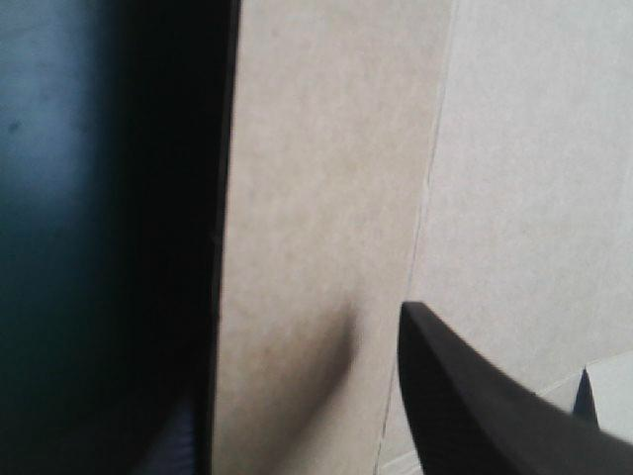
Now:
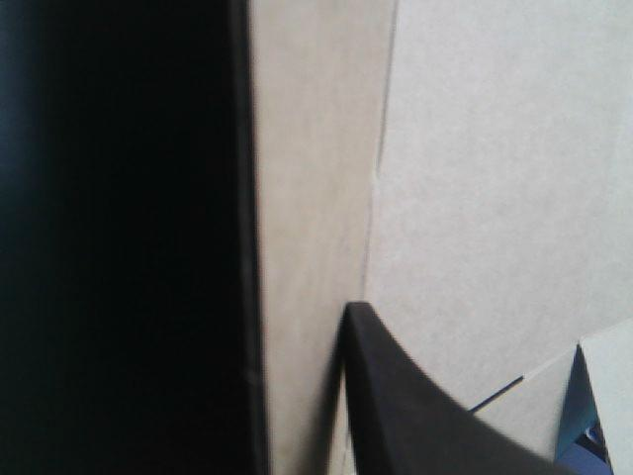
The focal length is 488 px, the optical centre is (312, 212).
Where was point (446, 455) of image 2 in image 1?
on the gripper
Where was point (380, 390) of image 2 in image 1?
on the gripper
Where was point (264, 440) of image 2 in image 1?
on the gripper
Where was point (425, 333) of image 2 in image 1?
hidden
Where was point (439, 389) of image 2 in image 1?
on the gripper
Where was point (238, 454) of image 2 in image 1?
on the gripper
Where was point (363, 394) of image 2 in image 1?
on the gripper
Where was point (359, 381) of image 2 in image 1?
on the gripper
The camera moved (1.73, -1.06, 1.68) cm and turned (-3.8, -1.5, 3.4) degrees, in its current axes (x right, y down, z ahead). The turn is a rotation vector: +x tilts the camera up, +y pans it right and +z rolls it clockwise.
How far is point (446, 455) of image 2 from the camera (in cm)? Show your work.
Same point in image 1: it moves with the camera, so can't triangulate
Depth ~ 6.1 cm
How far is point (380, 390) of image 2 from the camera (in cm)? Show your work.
Same point in image 1: it moves with the camera, so can't triangulate
Depth ~ 7.9 cm
